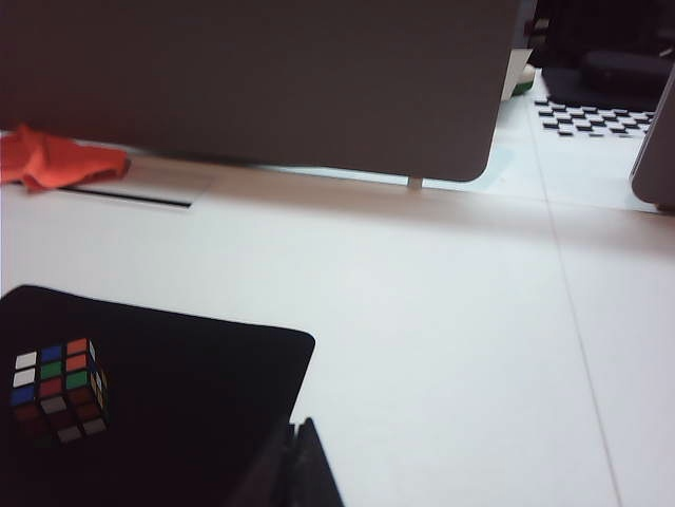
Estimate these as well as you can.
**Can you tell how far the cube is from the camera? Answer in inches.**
14.6 inches.

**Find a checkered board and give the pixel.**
(591, 115)

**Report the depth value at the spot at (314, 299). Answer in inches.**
21.6 inches.

